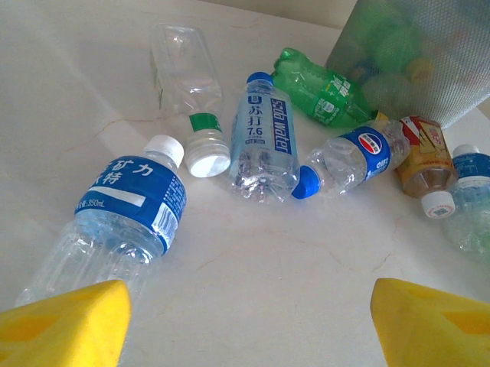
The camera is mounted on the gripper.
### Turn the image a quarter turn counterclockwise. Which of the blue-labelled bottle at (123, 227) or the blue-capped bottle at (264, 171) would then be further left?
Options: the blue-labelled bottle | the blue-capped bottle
the blue-capped bottle

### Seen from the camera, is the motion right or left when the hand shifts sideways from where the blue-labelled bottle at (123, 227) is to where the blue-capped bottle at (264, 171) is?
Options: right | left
right

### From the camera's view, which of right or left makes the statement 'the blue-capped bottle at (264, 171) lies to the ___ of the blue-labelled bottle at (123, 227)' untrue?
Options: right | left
left

